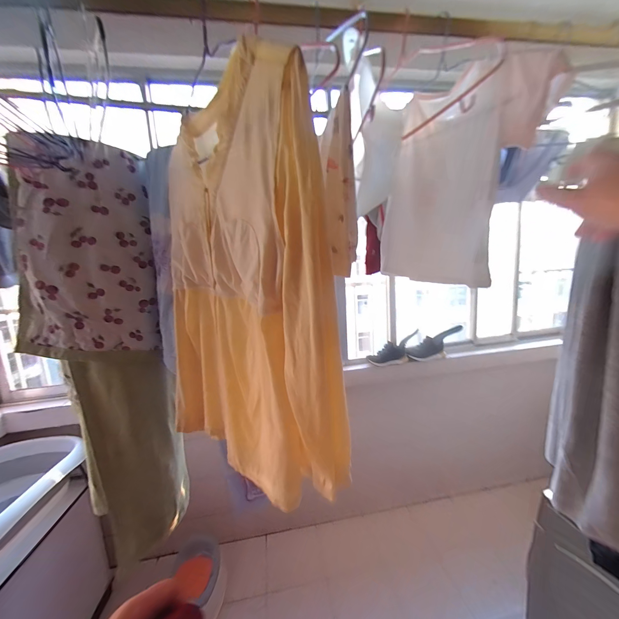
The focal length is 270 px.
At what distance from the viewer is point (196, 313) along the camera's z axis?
1.990 feet

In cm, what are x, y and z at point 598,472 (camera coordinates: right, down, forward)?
(68.0, 38.3, 62.5)

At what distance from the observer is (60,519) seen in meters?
1.049

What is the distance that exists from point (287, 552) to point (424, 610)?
724mm

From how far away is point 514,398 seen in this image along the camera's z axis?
1995 mm

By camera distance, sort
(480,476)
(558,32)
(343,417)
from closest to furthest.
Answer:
(343,417) → (558,32) → (480,476)

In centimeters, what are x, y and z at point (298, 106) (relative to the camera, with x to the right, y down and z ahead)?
(-1.4, -24.8, 32.4)

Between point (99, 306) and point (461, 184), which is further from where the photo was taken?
point (99, 306)

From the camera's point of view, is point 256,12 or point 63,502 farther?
point 63,502

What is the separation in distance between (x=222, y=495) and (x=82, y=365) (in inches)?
48.78

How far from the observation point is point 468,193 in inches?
19.44

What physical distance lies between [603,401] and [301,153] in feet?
2.716

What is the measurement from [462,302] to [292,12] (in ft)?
5.538

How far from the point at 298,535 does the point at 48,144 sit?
2079 mm

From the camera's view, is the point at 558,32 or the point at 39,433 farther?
the point at 39,433

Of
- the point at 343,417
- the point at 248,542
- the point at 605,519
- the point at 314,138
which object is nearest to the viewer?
the point at 314,138

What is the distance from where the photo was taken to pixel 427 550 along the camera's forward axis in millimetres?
1597

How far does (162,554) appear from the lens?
1372mm

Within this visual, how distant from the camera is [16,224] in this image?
2.039 ft

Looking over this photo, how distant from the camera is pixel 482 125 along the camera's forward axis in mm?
468

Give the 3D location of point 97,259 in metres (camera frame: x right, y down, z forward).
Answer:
(-0.583, -0.136, 0.731)

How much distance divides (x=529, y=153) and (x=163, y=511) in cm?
181.1

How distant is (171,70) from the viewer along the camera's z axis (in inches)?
50.48
